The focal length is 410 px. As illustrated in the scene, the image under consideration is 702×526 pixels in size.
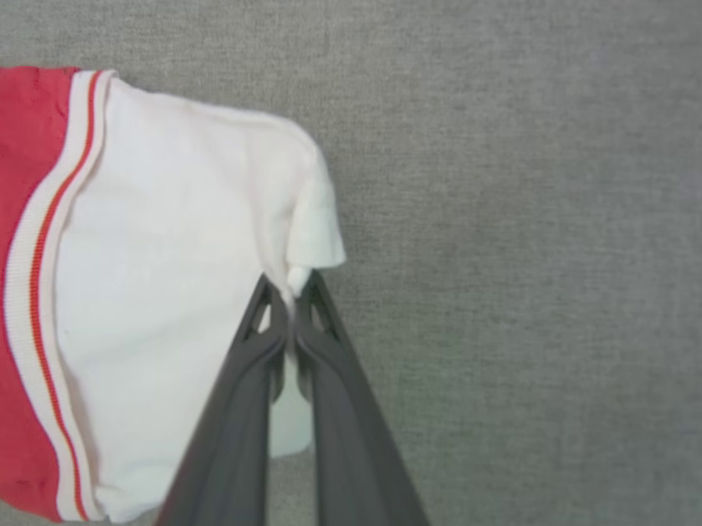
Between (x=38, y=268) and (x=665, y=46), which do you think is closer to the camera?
(x=38, y=268)

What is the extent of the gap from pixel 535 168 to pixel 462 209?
0.088 ft

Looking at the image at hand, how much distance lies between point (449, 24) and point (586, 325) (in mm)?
110

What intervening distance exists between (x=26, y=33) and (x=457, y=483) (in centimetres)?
23.6

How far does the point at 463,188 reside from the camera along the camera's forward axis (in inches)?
5.56

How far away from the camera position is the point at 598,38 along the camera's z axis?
0.481 feet

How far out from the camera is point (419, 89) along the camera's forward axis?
0.143 meters

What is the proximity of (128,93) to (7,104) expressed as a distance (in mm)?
53

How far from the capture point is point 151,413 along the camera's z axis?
4.97 inches

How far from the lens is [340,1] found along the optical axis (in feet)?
0.477

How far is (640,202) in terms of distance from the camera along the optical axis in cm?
14.3

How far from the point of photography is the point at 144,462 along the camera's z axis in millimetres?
128

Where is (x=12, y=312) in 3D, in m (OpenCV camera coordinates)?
(-0.117, 0.017, 0.124)

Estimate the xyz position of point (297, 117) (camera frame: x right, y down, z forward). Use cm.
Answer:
(-1.9, -5.1, 14.1)

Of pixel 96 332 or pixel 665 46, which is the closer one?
pixel 96 332

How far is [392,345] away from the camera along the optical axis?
140 millimetres

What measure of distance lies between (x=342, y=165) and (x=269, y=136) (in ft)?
0.090

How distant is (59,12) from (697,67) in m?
0.234

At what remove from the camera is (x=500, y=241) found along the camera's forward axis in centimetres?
14.1

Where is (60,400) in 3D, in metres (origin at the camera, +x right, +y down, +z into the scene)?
(-0.099, 0.047, 0.126)
